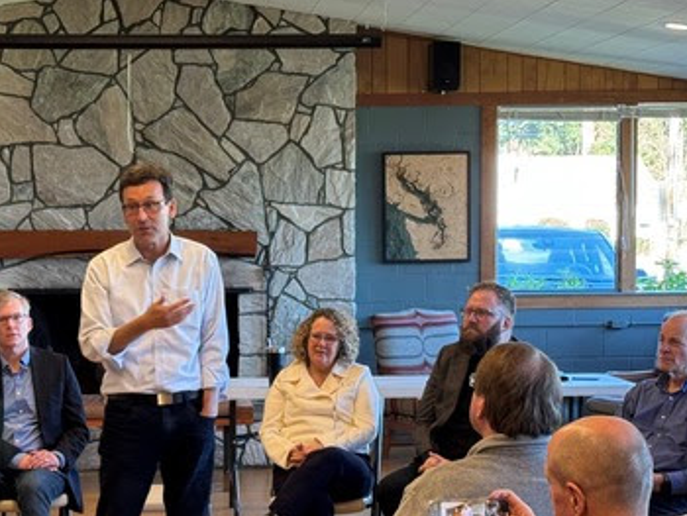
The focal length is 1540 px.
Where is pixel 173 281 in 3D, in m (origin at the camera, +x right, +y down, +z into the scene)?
(-0.50, 0.07, 4.52)

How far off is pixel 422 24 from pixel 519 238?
1.64 metres

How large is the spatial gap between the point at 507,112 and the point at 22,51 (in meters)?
3.10

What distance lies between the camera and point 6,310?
5627mm

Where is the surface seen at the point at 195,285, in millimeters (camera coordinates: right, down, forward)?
(-440, 81, 4541)

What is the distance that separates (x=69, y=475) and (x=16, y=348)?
52 centimetres

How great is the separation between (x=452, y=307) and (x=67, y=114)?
271 cm

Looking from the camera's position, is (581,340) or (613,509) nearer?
(613,509)

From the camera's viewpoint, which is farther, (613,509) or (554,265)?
(554,265)

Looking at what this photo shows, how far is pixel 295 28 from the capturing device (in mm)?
9291

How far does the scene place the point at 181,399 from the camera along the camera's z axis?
4449 mm

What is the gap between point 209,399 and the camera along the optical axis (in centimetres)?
448

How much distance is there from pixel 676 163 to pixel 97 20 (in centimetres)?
387

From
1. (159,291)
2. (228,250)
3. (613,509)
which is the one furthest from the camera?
(228,250)

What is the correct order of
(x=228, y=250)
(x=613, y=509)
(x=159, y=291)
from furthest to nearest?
(x=228, y=250), (x=159, y=291), (x=613, y=509)

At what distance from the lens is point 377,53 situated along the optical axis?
9763 millimetres

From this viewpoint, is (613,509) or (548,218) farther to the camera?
(548,218)

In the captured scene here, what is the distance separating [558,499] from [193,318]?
2194 millimetres

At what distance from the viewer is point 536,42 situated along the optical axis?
368 inches

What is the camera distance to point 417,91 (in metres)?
9.81

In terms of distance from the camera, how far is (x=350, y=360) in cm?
567

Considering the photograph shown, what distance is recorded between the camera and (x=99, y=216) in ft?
29.7

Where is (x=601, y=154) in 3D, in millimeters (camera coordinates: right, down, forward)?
(1674, -674, 10127)
